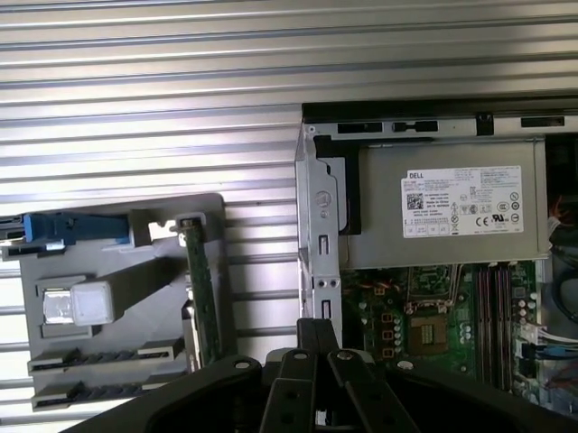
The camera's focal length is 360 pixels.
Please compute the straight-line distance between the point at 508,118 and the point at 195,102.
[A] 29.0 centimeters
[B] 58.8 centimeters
A
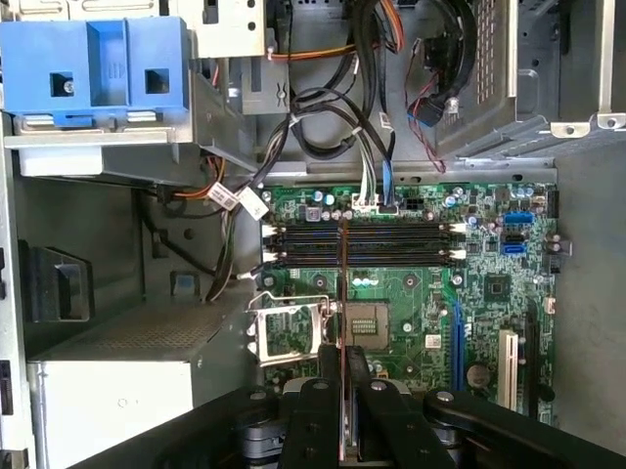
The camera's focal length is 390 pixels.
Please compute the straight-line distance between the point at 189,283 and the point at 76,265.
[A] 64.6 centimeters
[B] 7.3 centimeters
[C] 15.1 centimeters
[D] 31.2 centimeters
C
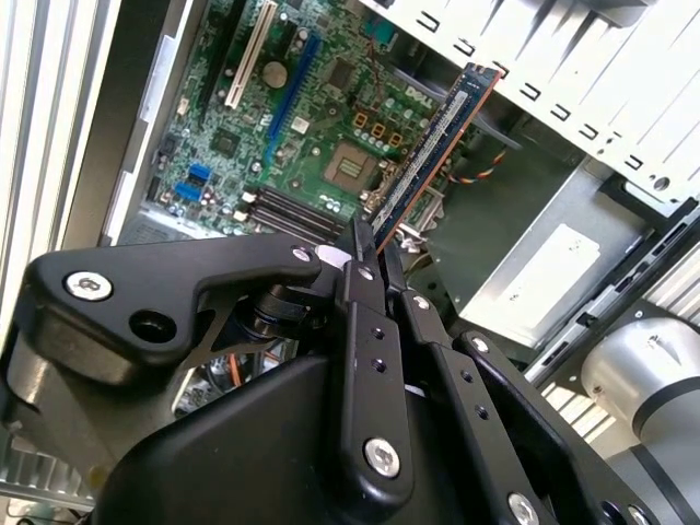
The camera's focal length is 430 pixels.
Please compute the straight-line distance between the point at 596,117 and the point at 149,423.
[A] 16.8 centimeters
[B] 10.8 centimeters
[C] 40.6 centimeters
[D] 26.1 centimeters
D
